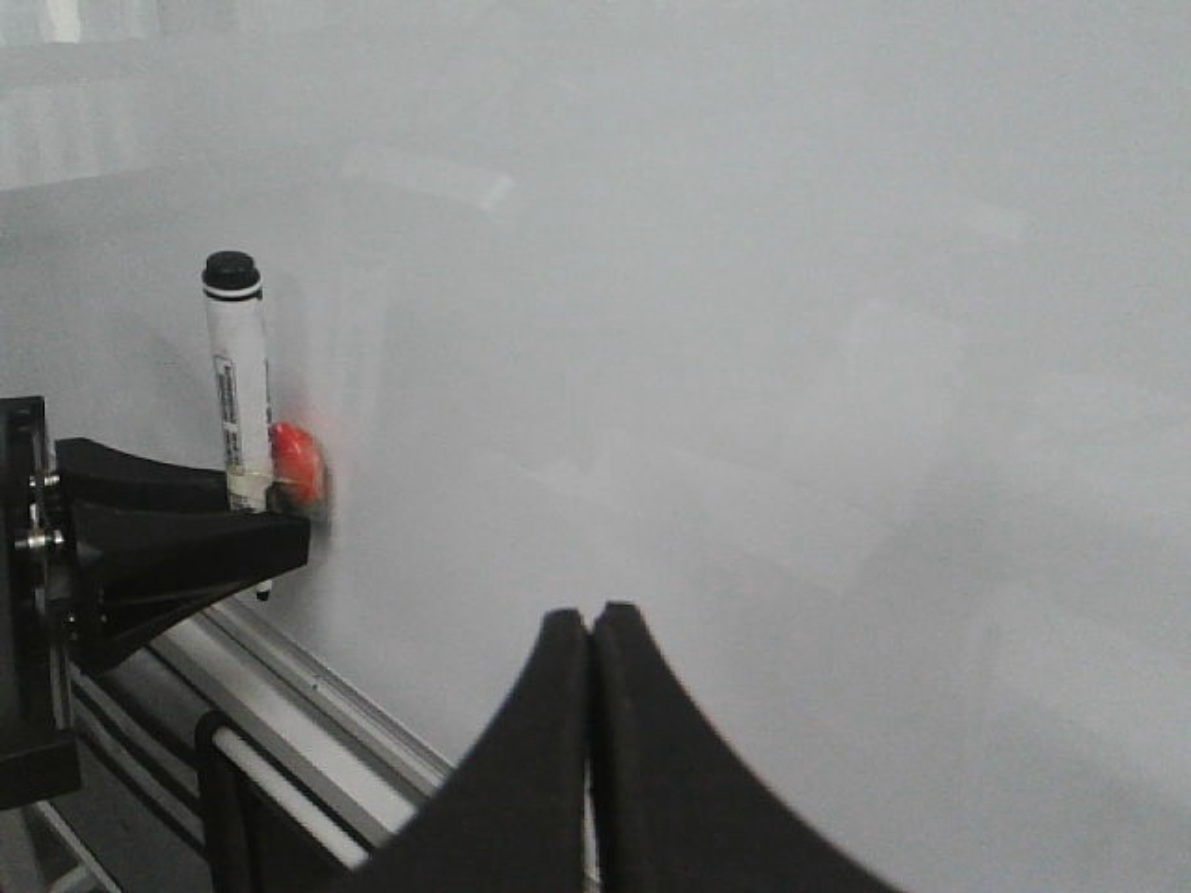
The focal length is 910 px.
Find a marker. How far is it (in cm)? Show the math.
Position in the image: (233, 289)
Opposite edges: (229, 251), (248, 511)
Apparent size = √((248 − 229)² + (511 − 251)²) = 261 px
Real size ≈ 8.6 cm
Depth = focal length × real size ÷ apparent size = 910 × 8.6 ÷ 261 = 30.0 cm
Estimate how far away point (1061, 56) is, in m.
0.153
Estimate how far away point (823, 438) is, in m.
0.197
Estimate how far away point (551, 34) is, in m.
0.210
